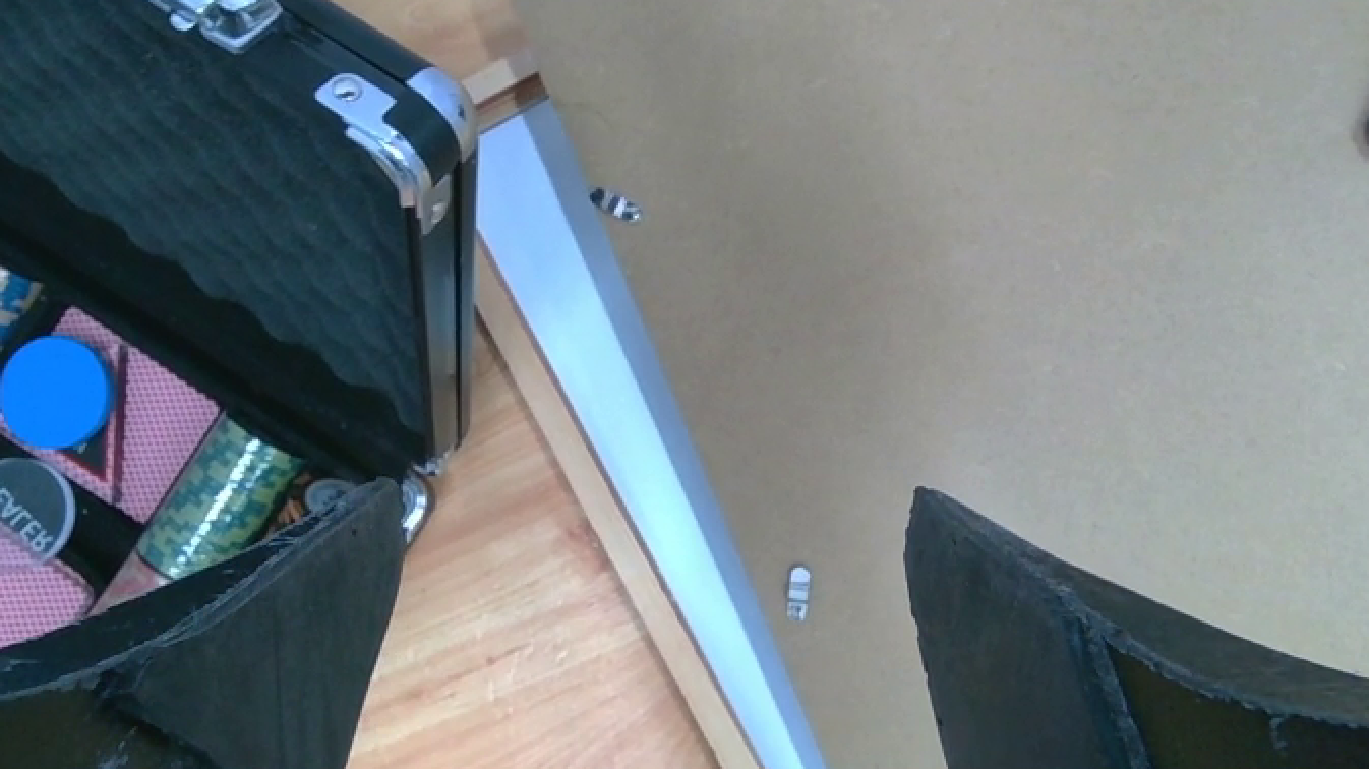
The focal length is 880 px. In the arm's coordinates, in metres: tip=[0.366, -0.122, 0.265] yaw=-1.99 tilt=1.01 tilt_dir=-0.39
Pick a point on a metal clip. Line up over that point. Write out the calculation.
Metal clip: pixel (214, 1)
Spot straight below the gripper: (679, 505)
Gap right in the image ≈ -0.093 m
Gap up in the image ≈ 0.102 m
Image right, in the arm's axes = (cos(yaw), sin(yaw)) = (cos(-1.99), sin(-1.99)) = (-0.407, -0.913)
Image up, in the arm's axes = (-sin(yaw), cos(yaw)) = (0.913, -0.407)
Move = gap right * image right + gap up * image up = -0.093 * (-0.407, -0.913) + 0.102 * (0.913, -0.407) = (0.131, 0.043) m
Target = tip + move = (0.366, -0.122) + (0.131, 0.043) = (0.497, -0.079) m
Distance to move = sqrt(0.131^2 + 0.043^2) = 0.138 m
Already lined up (within 0.02 m)? 0.138 >= 0.02, so no
